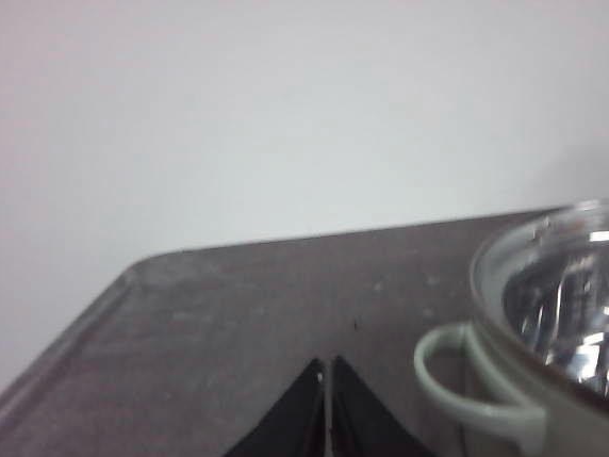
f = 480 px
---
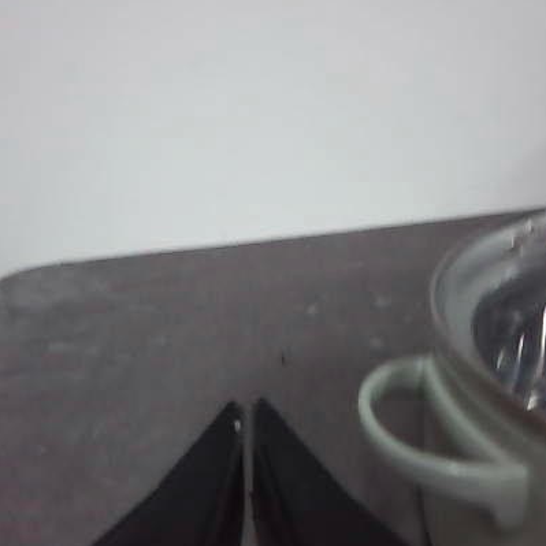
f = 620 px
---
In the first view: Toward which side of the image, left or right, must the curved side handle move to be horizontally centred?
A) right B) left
B)
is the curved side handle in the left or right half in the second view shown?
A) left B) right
B)
